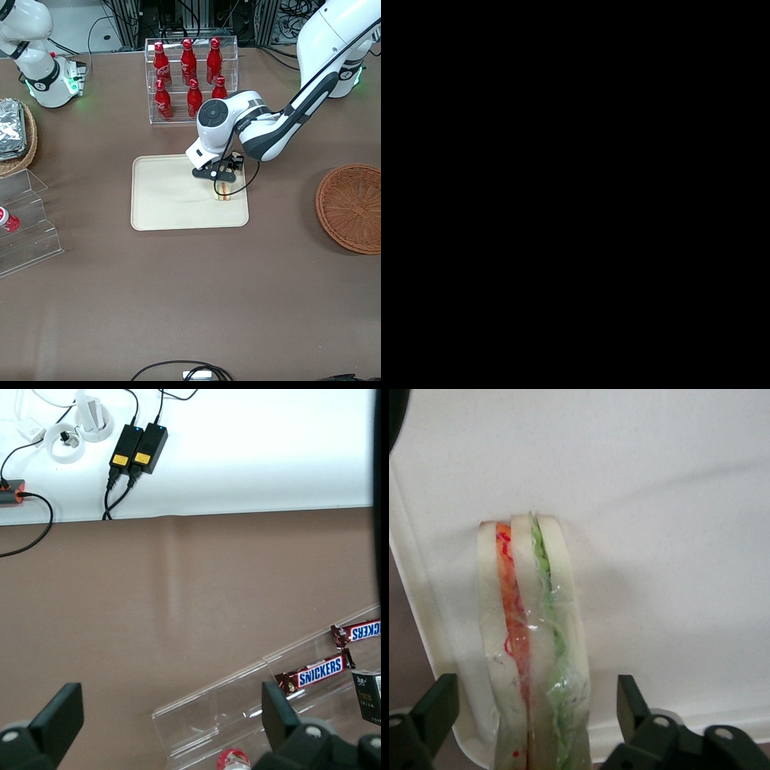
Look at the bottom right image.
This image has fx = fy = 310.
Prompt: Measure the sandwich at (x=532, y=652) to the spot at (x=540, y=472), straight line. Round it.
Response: The distance is about 10 cm.

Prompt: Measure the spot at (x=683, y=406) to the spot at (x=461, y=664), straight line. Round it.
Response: The distance is about 21 cm.

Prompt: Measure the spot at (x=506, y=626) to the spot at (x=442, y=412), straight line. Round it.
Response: The distance is about 13 cm.

